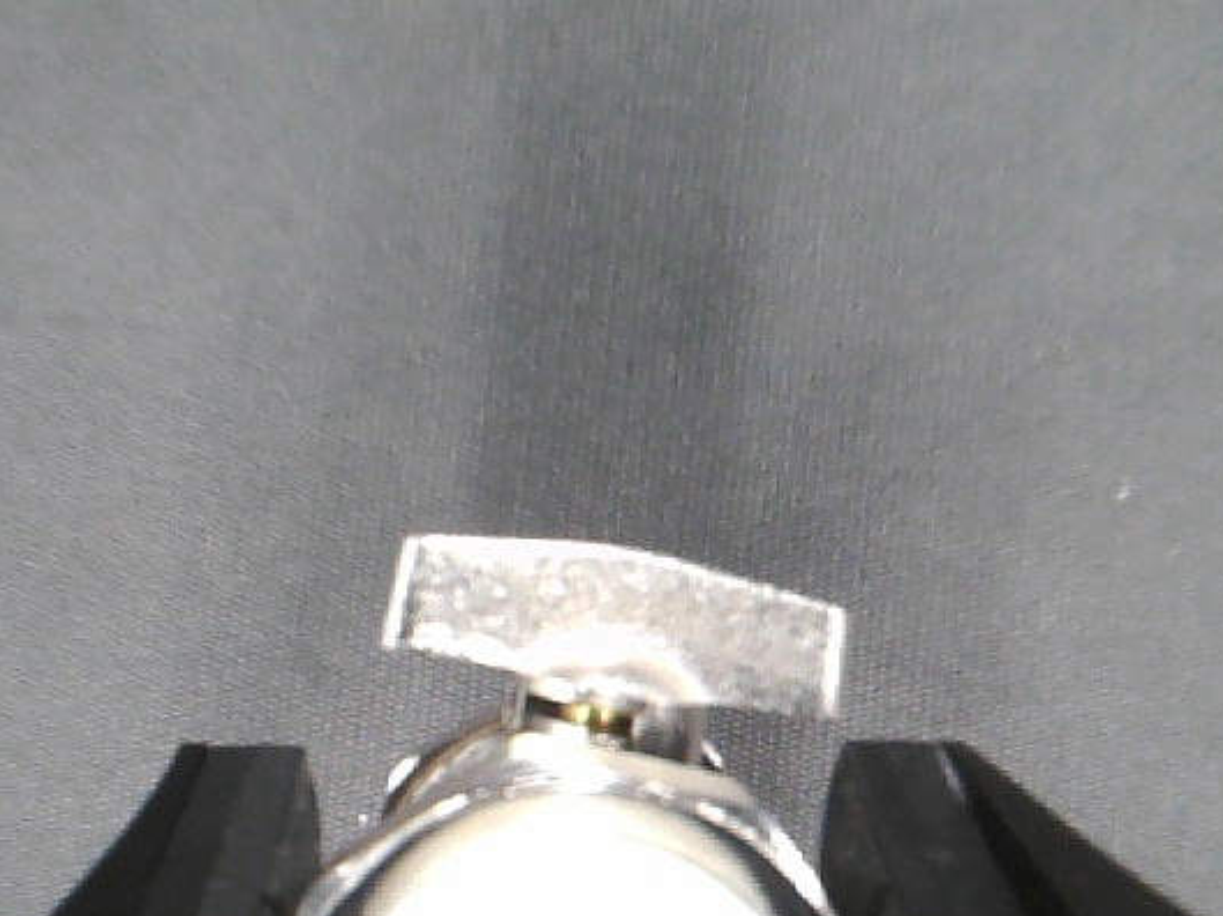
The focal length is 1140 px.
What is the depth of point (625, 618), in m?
0.110
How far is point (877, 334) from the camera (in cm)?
26.3
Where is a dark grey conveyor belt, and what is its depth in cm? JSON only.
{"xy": [181, 278], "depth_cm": 26.1}
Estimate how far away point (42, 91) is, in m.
0.263
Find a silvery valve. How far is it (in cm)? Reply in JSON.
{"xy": [572, 905], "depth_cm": 8.5}
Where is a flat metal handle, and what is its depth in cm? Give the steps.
Location: (616, 621)
Opposite edges: (393, 583), (839, 659)
Apparent size = √((839 - 393)² + (659 - 583)²) = 452 px
True size ≈ 4.5 cm
Depth = focal length × true size / apparent size = 1140 × 4.5 / 452 = 11.3 cm
